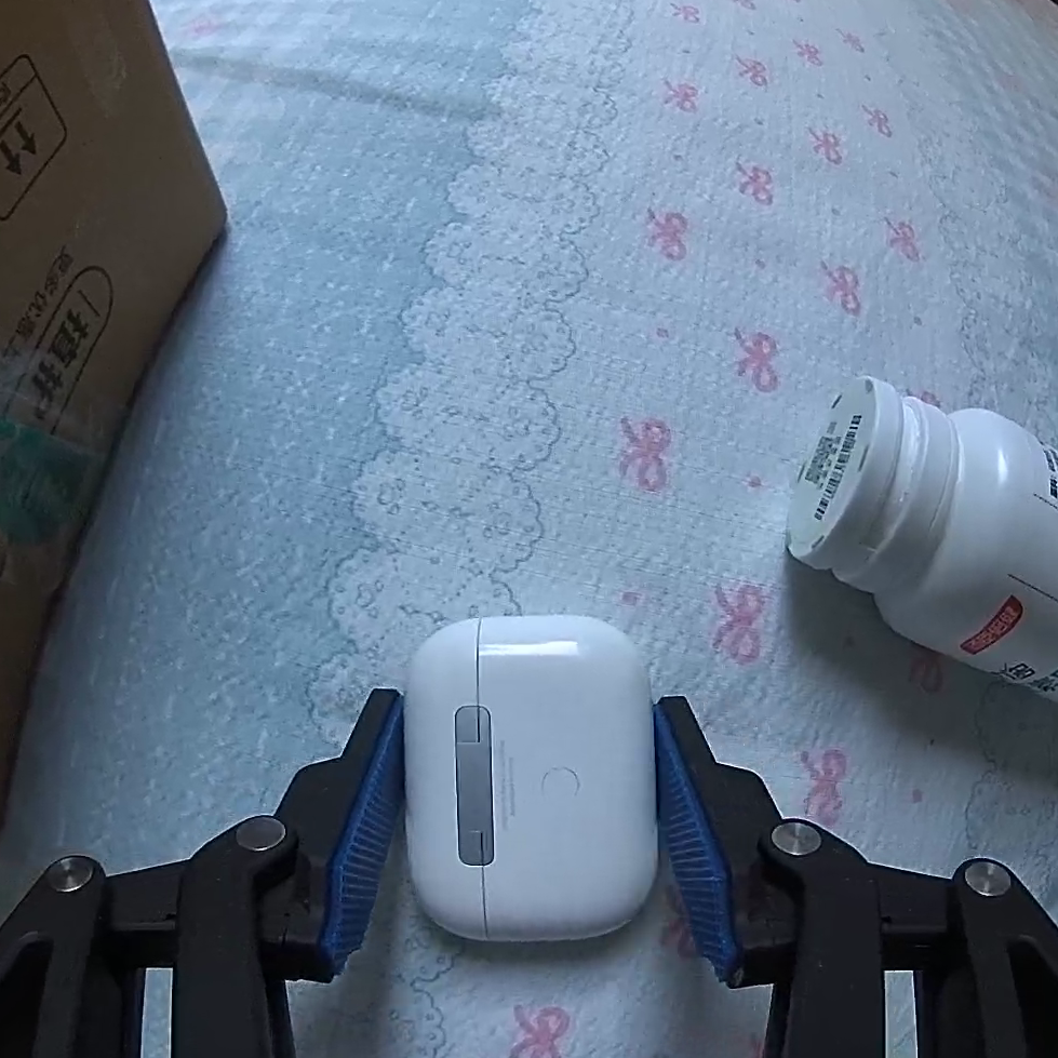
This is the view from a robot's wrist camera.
Question: Would you mind estimating how wide the small white rounded earbud case is? Tell me briefly.
Answer: Width-wise, the small white rounded earbud case comes in at 0.040 m.

Question: If I'm looking through this camera, how far away is the white plastic pill bottle? Tell me briefly.
Answer: The white plastic pill bottle sits 0.082 m from the camera.

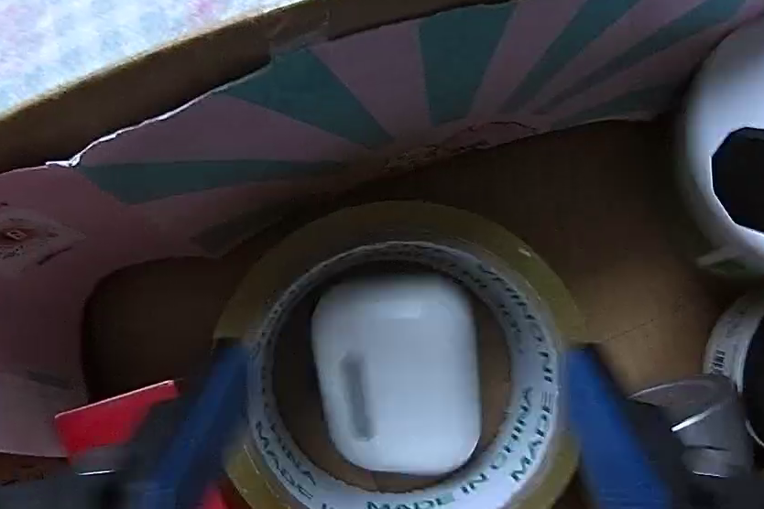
Question: Would you mind estimating how wide the white earbud case is? Tell me briefly.
Answer: Width-wise, the white earbud case comes in at 0.046 m.

Question: If I'm looking through this camera, how far away is the silver-lidded jar? Tell me briefly.
Answer: The silver-lidded jar sits 0.125 m from the camera.

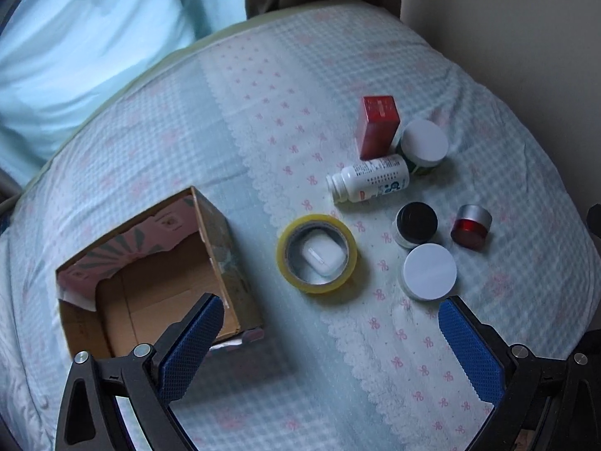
Question: Would you mind estimating how wide the white bottle is? Tell me briefly.
Answer: Width-wise, the white bottle comes in at 0.048 m.

Question: If I'm looking through this camera, how far away is the silver lid? Tell me briefly.
Answer: The silver lid sits 0.307 m from the camera.

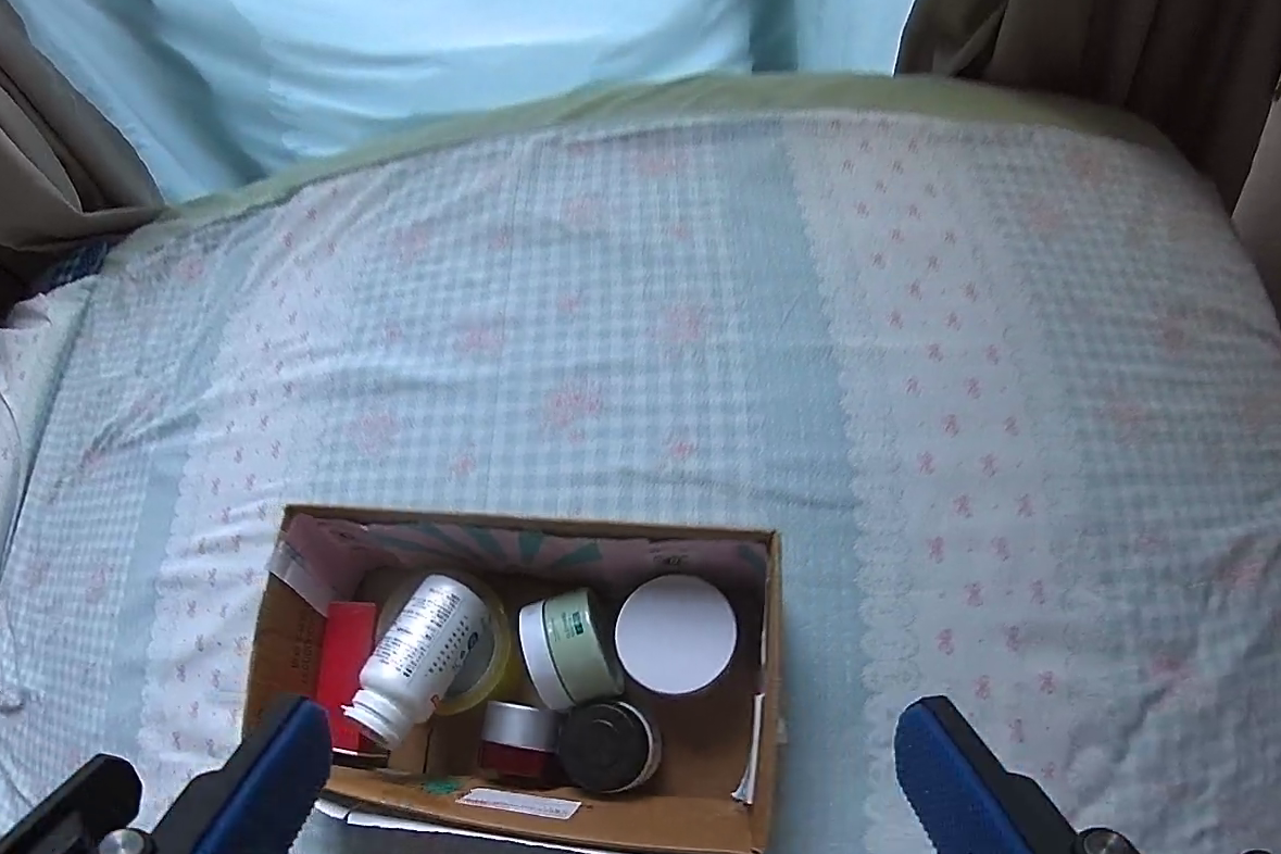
Question: If I'm looking through this camera, how far away is the black-lidded jar located at <608, 745>? Tell me briefly.
Answer: The black-lidded jar located at <608, 745> sits 0.367 m from the camera.

